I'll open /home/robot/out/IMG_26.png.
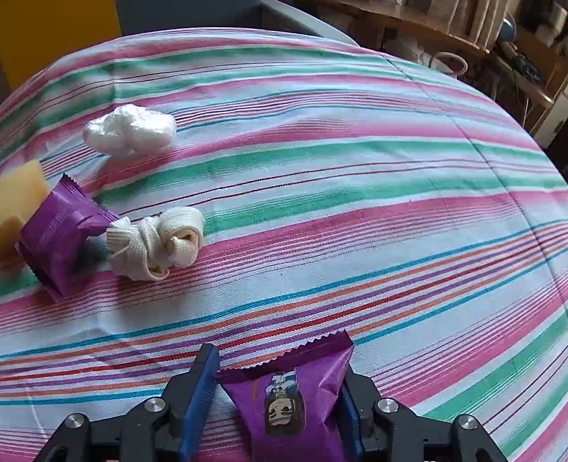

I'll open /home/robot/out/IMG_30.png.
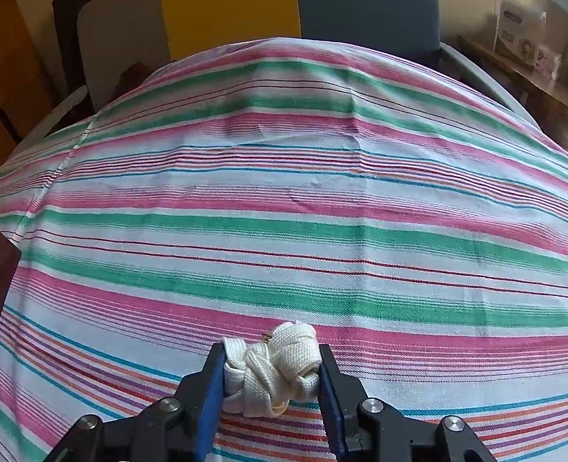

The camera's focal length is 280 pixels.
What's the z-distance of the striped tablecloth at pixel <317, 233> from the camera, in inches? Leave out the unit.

6.5

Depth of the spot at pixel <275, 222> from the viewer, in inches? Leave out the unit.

6.8

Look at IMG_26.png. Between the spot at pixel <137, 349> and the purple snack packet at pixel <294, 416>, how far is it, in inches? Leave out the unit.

3.3

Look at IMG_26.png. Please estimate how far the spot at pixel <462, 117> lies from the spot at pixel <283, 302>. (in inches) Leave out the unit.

11.8

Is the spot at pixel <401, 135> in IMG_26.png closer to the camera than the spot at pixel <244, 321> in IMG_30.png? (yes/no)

No.

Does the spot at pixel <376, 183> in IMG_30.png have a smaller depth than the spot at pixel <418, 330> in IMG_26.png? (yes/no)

No.

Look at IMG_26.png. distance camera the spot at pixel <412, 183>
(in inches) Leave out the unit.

7.2

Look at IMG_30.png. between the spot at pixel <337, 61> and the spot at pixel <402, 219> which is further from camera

spot at pixel <337, 61>

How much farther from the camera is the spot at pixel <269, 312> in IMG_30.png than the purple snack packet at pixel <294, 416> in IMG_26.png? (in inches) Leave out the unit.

2.5

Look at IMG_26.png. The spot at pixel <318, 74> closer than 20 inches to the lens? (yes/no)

Yes.

